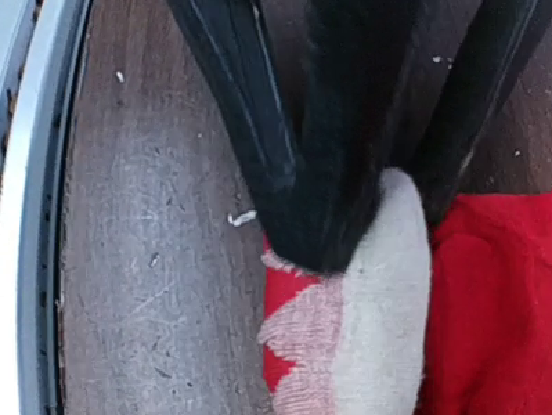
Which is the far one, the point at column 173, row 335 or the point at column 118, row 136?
the point at column 118, row 136
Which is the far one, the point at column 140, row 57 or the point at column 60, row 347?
the point at column 140, row 57
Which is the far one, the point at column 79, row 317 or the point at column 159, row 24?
the point at column 159, row 24
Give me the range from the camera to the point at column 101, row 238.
roughly 12.5 cm
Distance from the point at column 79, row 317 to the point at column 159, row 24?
roughly 10.0 cm
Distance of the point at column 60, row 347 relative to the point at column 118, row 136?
roughly 6.4 cm
